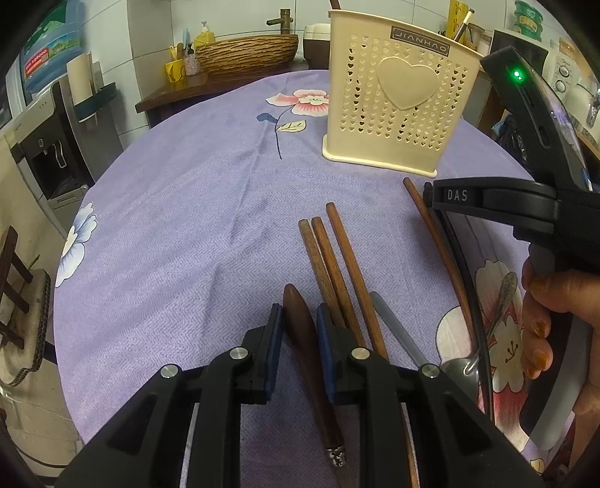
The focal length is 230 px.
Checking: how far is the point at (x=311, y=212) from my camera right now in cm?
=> 17.5 centimetres.
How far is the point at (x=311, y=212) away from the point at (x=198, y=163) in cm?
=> 13.9 centimetres.
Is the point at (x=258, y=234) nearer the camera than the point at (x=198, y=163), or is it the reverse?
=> The point at (x=258, y=234).
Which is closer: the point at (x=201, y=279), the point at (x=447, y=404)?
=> The point at (x=447, y=404).
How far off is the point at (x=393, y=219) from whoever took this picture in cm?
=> 17.4 centimetres.
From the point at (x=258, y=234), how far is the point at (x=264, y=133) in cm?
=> 15.9 centimetres.
